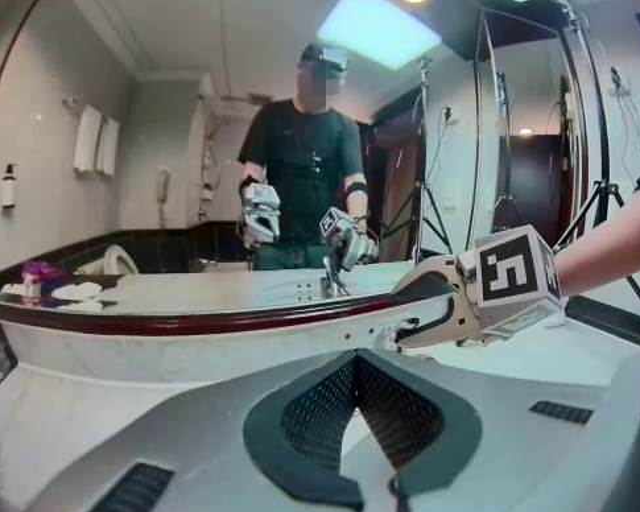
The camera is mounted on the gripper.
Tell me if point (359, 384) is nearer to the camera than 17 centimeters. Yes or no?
yes

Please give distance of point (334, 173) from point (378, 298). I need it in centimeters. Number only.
68

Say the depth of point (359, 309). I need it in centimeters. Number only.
34

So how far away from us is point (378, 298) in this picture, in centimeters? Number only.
36

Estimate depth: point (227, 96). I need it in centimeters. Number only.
147

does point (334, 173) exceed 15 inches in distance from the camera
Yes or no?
yes

